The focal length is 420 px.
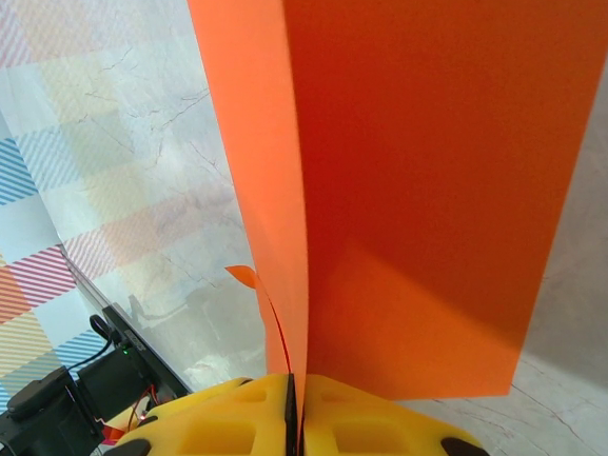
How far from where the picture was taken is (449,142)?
70mm

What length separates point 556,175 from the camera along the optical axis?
7.0 cm

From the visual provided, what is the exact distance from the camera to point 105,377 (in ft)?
1.342

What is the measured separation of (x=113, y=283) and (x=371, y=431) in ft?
1.357

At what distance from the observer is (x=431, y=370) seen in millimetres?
100

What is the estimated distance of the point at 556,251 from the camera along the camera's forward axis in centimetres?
7.7

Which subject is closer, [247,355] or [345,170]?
[345,170]

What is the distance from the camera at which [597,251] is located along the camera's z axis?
0.072m

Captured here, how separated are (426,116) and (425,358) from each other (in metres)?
0.058

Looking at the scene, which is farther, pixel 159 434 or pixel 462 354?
pixel 462 354

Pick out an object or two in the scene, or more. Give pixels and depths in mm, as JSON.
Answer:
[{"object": "paper", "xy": [430, 174], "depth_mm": 74}]

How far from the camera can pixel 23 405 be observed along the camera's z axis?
1.167ft

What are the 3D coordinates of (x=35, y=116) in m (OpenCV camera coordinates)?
(-0.243, -0.101, 0.365)

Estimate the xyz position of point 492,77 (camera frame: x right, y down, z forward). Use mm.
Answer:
(28, -23, 64)

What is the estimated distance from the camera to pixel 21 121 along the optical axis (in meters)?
0.433

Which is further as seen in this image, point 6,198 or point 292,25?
point 6,198

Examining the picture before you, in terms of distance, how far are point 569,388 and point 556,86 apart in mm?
62
